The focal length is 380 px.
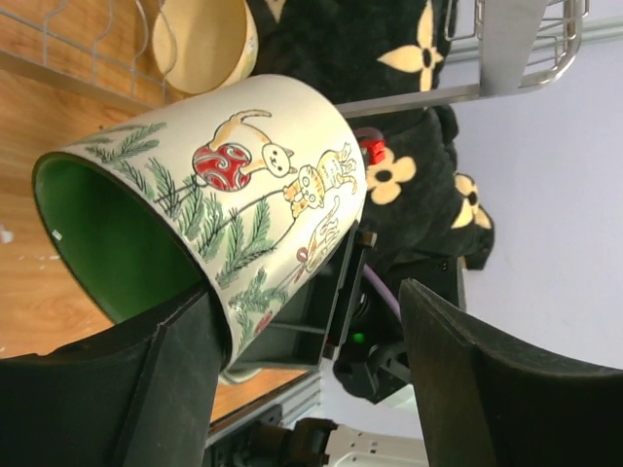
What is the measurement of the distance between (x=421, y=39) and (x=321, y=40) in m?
0.163

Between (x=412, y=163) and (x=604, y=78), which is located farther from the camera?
(x=604, y=78)

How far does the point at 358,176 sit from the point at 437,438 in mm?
118

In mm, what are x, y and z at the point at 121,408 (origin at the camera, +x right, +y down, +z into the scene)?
(-35, 30, 66)

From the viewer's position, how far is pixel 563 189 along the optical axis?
762 mm

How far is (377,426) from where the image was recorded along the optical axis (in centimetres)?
84.6

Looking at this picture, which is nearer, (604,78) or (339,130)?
(339,130)

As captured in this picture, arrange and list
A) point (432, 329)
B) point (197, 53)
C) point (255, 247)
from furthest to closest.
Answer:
point (197, 53) > point (255, 247) > point (432, 329)

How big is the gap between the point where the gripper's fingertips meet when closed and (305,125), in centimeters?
6.6

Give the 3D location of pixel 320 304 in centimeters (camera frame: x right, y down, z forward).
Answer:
(0.2, 4.3, 24.2)

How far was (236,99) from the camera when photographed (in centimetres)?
15.2

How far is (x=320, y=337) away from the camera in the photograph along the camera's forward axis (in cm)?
23.5

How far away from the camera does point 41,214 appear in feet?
0.493

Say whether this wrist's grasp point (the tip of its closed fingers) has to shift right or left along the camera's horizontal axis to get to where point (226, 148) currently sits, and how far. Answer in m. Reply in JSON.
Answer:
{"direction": "left", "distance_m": 0.031}

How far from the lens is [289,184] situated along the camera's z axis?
144 millimetres

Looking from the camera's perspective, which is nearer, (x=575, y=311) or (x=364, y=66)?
(x=364, y=66)

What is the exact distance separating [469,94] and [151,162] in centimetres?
30.2

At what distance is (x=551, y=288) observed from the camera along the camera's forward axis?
2.487ft

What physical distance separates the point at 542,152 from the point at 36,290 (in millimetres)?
871

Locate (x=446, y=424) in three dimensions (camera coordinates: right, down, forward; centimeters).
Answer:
(3.2, 4.7, 9.5)

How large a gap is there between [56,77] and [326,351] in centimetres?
31.1

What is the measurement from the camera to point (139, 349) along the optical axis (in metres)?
0.075

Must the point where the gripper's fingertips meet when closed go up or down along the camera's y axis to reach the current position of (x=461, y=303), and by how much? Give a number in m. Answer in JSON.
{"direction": "down", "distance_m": 0.032}

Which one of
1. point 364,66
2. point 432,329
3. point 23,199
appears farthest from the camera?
point 364,66

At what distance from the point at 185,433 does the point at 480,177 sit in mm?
842

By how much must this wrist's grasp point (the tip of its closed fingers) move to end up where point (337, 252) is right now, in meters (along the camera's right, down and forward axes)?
(0.013, -0.009, 0.096)

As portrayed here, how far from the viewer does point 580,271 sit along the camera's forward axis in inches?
29.14
